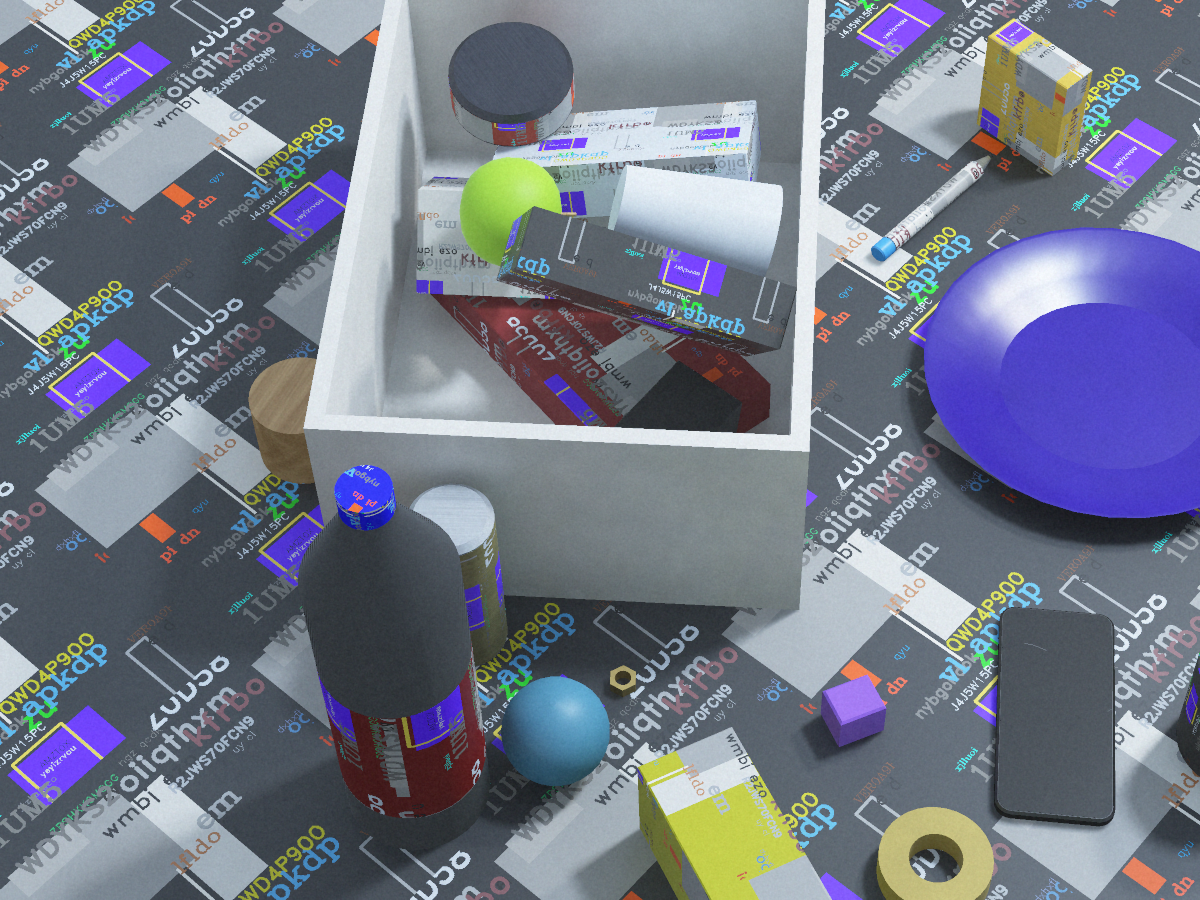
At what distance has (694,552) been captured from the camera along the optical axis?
1.519m

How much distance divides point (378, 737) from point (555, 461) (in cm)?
20.4

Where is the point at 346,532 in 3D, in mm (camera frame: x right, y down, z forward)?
(-131, 43, 1256)

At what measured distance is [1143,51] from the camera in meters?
1.854

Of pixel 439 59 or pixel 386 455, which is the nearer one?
pixel 386 455

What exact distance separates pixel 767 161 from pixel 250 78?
0.405 metres

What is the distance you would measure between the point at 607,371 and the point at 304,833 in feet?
1.225

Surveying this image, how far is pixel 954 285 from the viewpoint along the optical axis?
5.545 ft

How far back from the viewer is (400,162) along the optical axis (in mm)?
1692

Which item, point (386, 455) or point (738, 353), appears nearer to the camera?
point (386, 455)

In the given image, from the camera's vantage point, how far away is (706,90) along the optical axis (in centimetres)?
173.9

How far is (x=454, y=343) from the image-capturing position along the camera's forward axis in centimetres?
169.9

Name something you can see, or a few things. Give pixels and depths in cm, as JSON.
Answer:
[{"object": "marker", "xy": [929, 209], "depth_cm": 174.8}, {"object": "phone", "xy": [1055, 717], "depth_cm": 149.9}]

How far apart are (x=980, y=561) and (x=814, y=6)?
393 mm

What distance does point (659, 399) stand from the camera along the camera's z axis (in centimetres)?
157.0

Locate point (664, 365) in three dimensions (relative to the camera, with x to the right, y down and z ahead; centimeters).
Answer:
(4.3, -5.7, 163.3)

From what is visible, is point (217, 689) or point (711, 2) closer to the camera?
point (217, 689)

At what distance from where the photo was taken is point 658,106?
5.760ft
